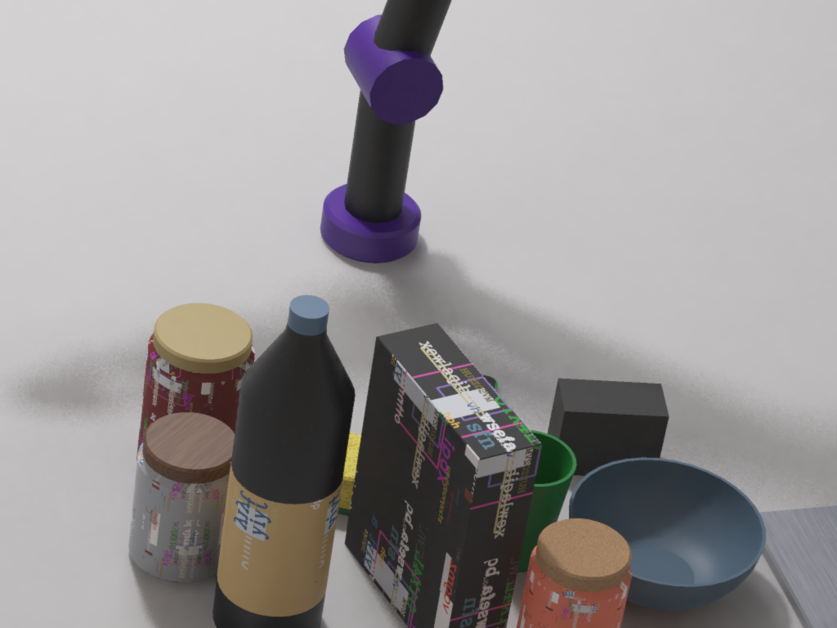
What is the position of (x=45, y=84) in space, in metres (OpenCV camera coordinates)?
(-0.370, -0.227, 3.200)

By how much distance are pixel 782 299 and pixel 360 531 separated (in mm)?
599

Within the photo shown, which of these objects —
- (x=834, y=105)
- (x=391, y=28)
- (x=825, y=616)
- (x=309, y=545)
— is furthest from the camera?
(x=834, y=105)

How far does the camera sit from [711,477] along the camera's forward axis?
8.962 feet

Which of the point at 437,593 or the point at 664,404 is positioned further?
the point at 664,404

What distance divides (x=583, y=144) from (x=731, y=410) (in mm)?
434

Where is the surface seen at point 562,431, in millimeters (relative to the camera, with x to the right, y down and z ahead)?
(124, 101, 2775)

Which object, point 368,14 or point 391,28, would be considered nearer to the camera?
point 391,28

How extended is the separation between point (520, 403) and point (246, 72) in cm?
57.2

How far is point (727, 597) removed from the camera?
2699 mm

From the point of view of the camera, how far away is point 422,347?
255.8cm

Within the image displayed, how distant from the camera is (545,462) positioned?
268.8cm

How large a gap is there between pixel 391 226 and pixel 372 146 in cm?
8.7

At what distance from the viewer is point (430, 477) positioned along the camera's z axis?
8.296ft

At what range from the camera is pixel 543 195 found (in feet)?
10.359

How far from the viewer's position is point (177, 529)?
258.3 cm

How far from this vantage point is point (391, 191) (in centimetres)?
300.0

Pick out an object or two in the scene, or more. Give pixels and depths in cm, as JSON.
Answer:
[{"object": "jar", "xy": [576, 577], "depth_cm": 247.9}, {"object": "bottle", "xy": [285, 478], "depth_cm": 246.3}]
